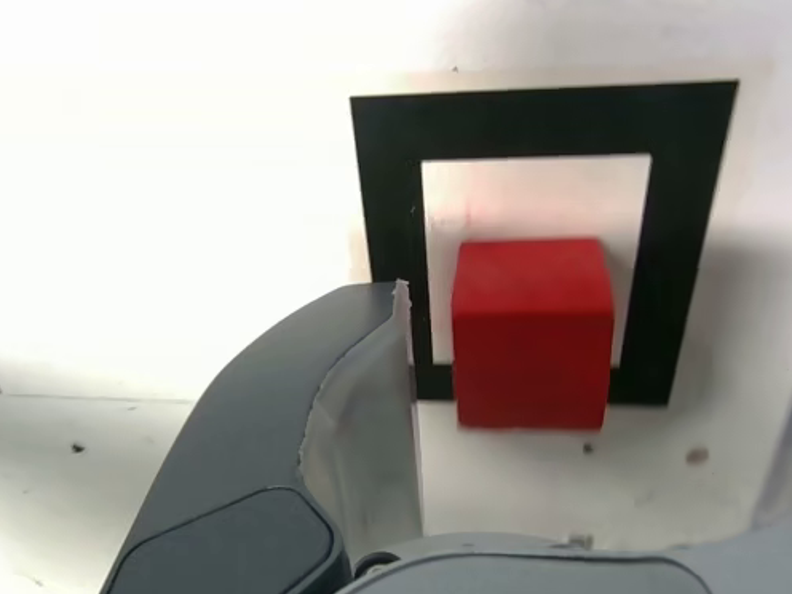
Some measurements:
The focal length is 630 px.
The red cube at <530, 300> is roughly 3.8 centimetres across.
